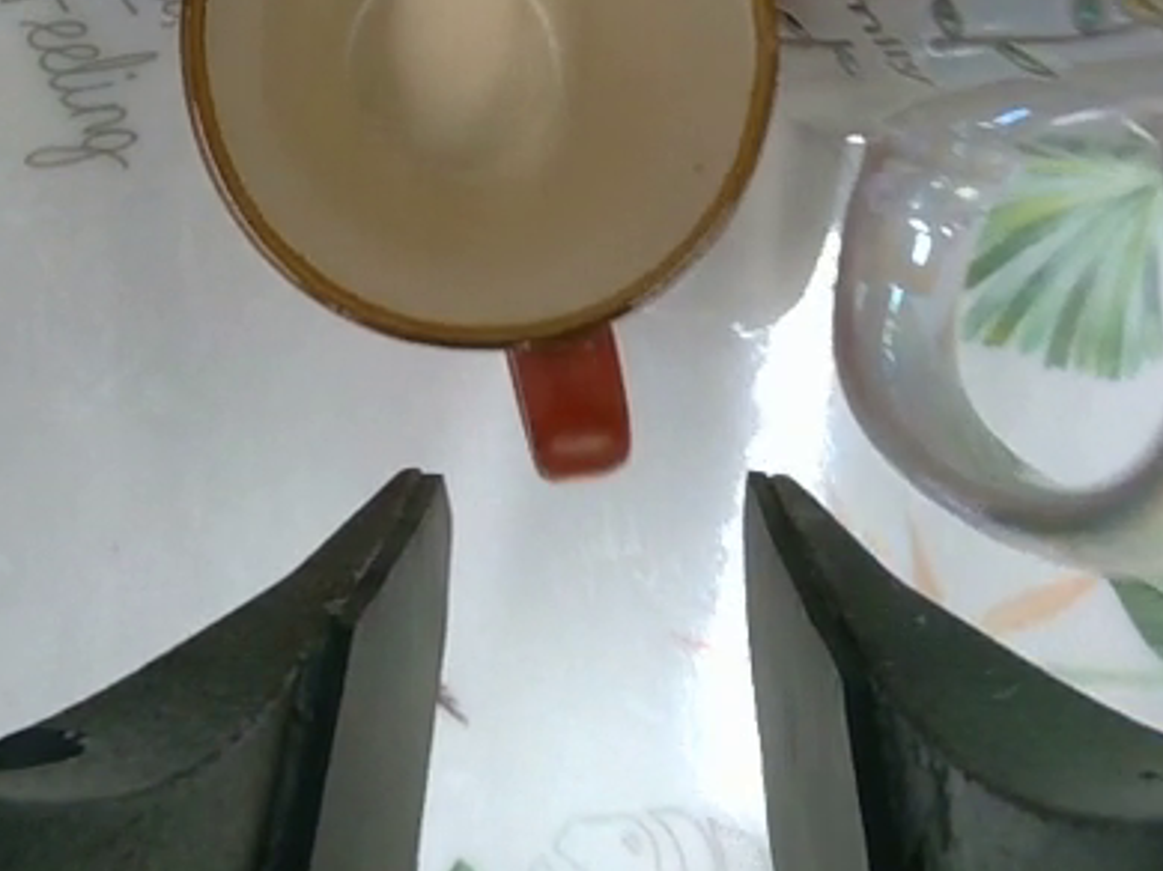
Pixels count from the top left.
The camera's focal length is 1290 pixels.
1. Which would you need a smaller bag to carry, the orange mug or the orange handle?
The orange handle.
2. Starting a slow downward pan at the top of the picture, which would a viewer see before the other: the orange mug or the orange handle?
The orange mug.
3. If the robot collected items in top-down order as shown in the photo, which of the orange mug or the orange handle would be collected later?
The orange handle.
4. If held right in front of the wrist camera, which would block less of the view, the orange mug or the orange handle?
The orange handle.
